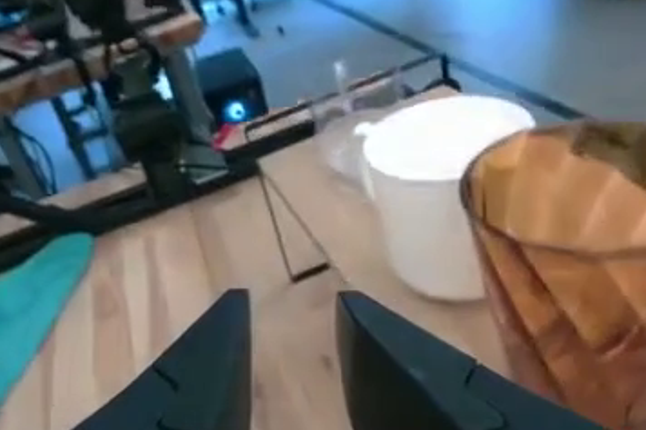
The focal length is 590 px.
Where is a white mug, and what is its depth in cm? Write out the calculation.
Location: (421, 144)
Endpoints: (399, 276), (454, 97)
Size in the image = √((454 - 399)² + (276 - 97)²) = 187 px
Actual size ≈ 10.9 cm
Depth = focal length · actual size / size in the image = 590 · 10.9 / 187 = 34.4 cm
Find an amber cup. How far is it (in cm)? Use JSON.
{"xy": [603, 200], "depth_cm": 24.6}
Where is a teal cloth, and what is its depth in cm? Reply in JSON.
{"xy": [22, 300], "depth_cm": 70.3}
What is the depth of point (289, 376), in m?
0.520
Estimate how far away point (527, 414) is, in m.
0.065
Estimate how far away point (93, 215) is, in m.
0.825
